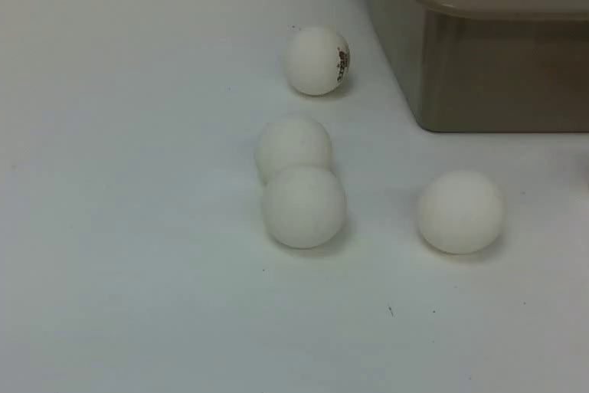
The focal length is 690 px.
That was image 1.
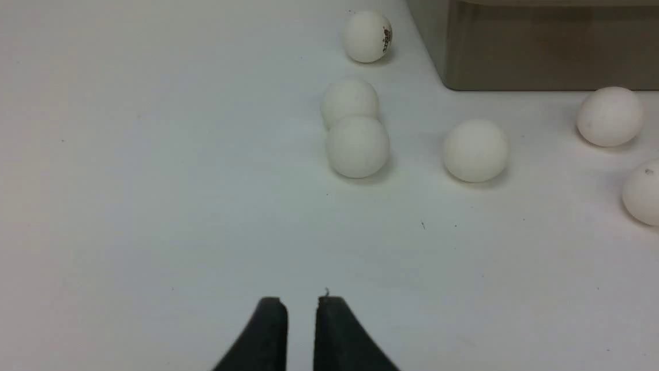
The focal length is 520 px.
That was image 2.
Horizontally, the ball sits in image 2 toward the right.
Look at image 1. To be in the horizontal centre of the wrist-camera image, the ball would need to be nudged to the left.
